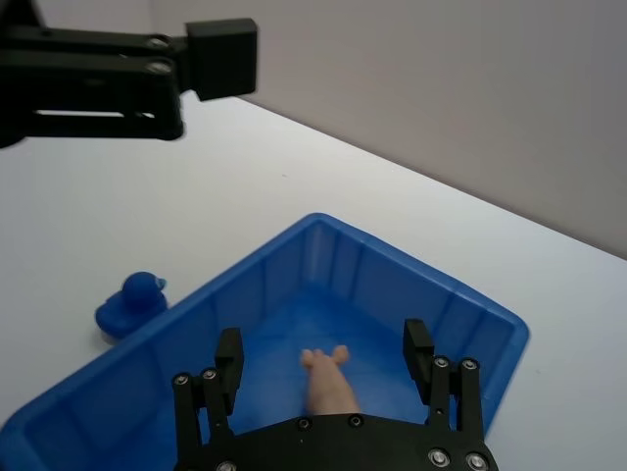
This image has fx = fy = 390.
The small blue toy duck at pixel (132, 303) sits 280 mm from the camera.
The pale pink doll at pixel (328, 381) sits 226 mm from the camera.
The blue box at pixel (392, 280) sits 293 mm from the camera.
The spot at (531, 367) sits 307 mm from the camera.
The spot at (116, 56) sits 92 mm from the camera.
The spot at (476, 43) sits 422 mm from the camera.
